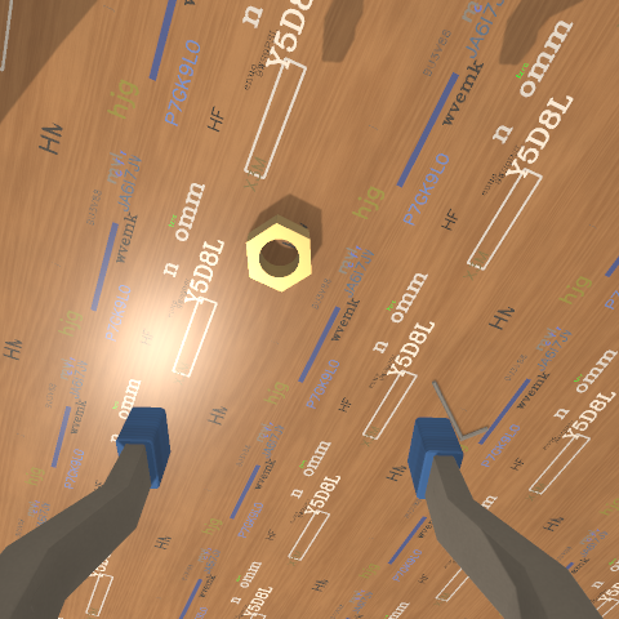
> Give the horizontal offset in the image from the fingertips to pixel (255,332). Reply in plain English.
2.8 centimeters to the left, more or less.
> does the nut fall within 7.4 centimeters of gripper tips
No.
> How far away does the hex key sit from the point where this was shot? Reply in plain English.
Around 36.3 centimeters.
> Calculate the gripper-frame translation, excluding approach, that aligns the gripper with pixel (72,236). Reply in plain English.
Slide 14.3 centimeters to the left and 0.3 centimeters up.
